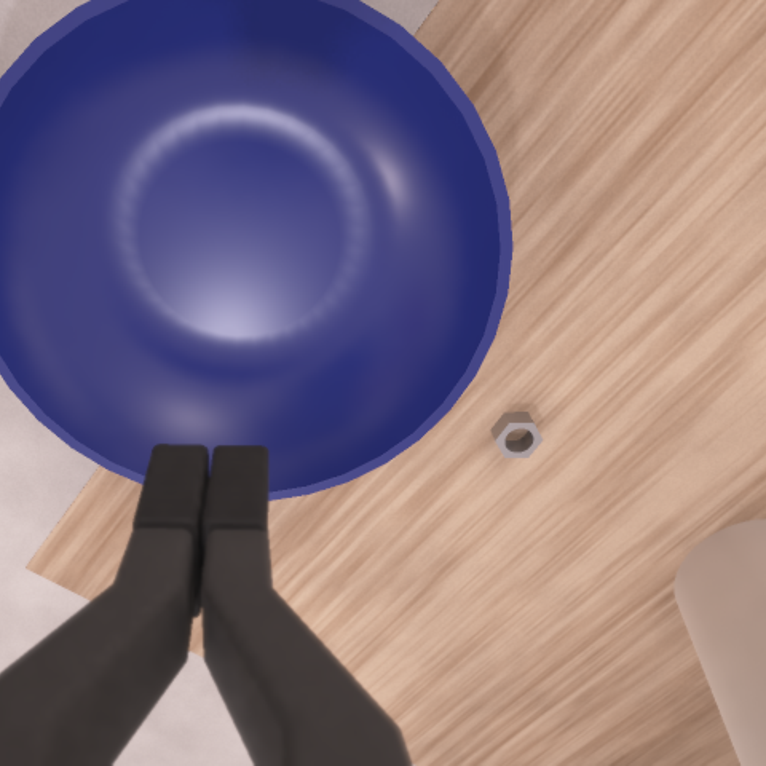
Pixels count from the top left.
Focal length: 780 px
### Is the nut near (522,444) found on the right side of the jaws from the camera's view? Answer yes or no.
yes

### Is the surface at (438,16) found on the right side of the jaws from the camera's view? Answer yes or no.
yes

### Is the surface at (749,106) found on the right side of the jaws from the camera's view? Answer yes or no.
yes

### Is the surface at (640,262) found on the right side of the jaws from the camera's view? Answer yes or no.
yes

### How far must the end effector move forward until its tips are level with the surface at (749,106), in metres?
0.107 metres

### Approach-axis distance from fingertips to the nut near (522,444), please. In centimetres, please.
10.5 centimetres

